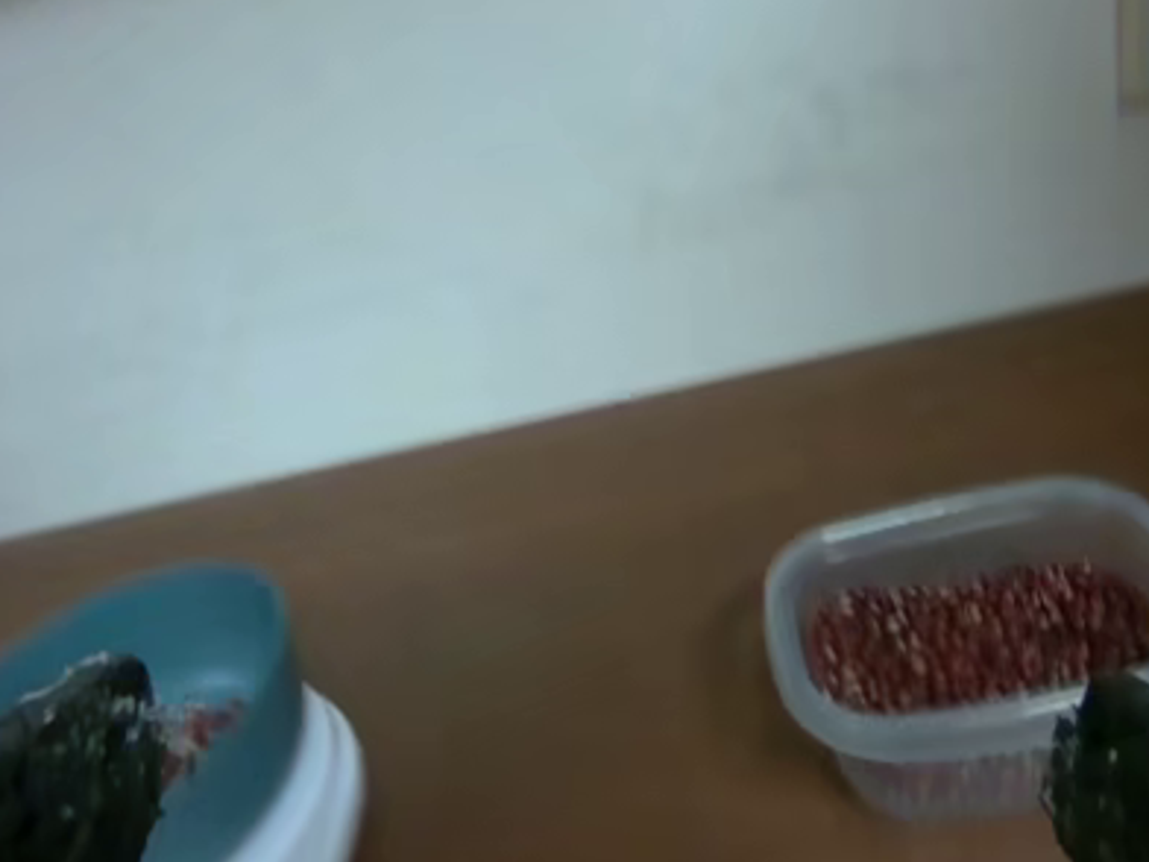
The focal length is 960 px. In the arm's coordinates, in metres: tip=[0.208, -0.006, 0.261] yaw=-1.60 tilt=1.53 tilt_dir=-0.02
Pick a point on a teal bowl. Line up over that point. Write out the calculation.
Teal bowl: pixel (191, 617)
Where the gripper would land: below the picture
Gap right in the picture ≈ -0.266 m
Gap up in the picture ≈ 0.285 m
Picture right, in the arm's axes = (cos(yaw), sin(yaw)) = (cos(-1.60), sin(-1.60)) = (-0.029, -1.000)
Picture up, in the arm's axes = (-sin(yaw), cos(yaw)) = (1.000, -0.029)
Move = gap right × picture right + gap up × picture up = -0.266 × (-0.029, -1.000) + 0.285 × (1.000, -0.029) = (0.293, 0.258) m
New position = tip + move = (0.208, -0.006) + (0.293, 0.258) = (0.501, 0.252) m
Distance to move = √(0.293² + 0.258²) = 0.390 m
Lined up to begin with (within 0.02 m)? 0.390 ≥ 0.02, so no
